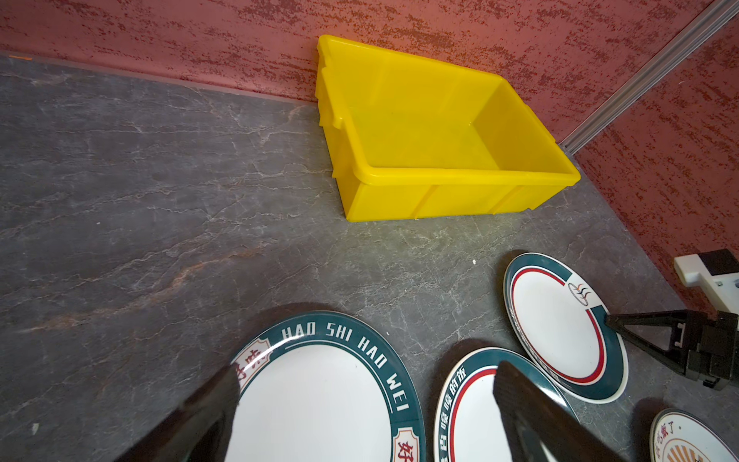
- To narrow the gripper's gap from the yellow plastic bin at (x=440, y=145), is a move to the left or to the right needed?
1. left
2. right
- 2. right
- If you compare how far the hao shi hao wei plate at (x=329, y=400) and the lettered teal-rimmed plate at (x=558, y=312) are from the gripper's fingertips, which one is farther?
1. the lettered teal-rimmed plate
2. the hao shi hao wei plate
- 1. the lettered teal-rimmed plate
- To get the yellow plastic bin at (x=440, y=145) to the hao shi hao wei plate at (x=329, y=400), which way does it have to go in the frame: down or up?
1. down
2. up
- 1. down
